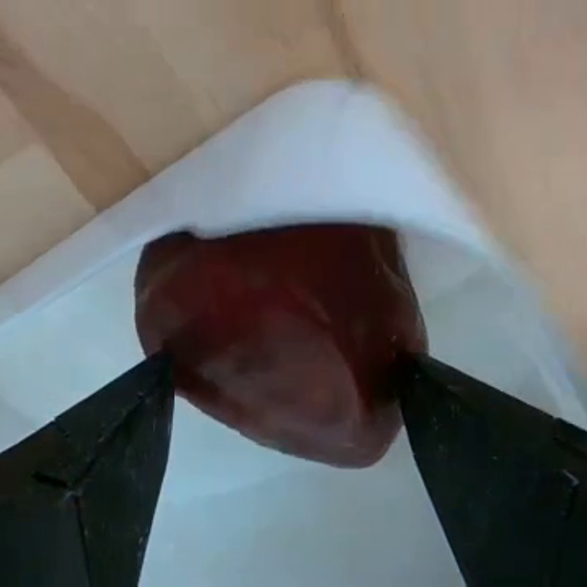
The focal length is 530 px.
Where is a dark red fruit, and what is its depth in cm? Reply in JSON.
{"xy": [286, 333], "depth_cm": 9.9}
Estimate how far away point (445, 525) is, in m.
0.089
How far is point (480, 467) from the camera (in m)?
0.077
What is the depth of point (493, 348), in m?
0.163
